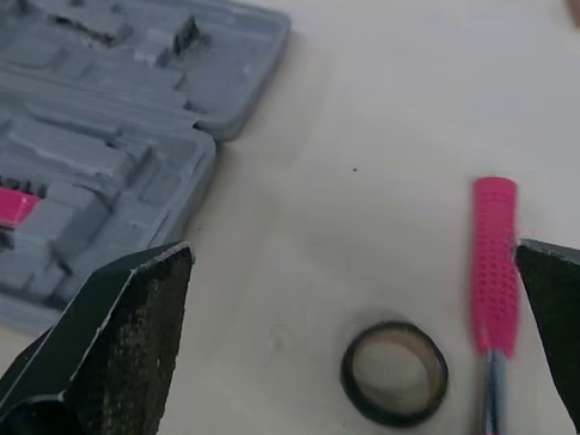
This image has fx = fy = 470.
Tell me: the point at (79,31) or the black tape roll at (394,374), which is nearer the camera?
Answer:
the black tape roll at (394,374)
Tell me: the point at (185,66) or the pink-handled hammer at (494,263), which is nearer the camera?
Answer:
the pink-handled hammer at (494,263)
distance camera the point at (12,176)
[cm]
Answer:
23 cm
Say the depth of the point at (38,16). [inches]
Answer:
13 in
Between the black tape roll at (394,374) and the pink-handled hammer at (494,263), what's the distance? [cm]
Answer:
7 cm
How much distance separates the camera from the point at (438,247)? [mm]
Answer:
227 mm
